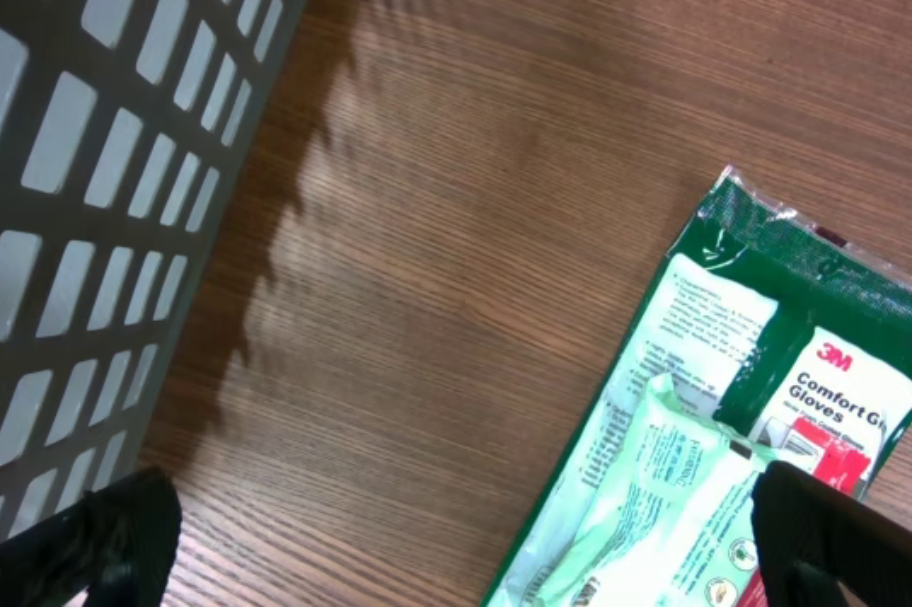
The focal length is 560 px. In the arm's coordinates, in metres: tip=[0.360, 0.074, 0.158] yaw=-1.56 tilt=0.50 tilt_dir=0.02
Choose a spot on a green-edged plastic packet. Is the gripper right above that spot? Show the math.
Green-edged plastic packet: pixel (793, 333)
Spot straight below the gripper: (466, 387)
Error right in the picture ≈ 0.150 m
Error up in the picture ≈ 0.027 m
Picture right, in the arm's axes = (cos(yaw), sin(yaw)) = (cos(-1.56), sin(-1.56)) = (0.011, -1.000)
Picture up, in the arm's axes = (-sin(yaw), cos(yaw)) = (1.000, 0.011)
Move = error right * picture right + error up * picture up = 0.150 * (0.011, -1.000) + 0.027 * (1.000, 0.011) = (0.029, -0.150) m
New position = tip + move = (0.360, 0.074) + (0.029, -0.150) = (0.389, -0.076) m
Distance to move = sqrt(0.029^2 + (-0.150)^2) = 0.153 m
Lined up (within 0.02 m)? 0.153 >= 0.02, so no
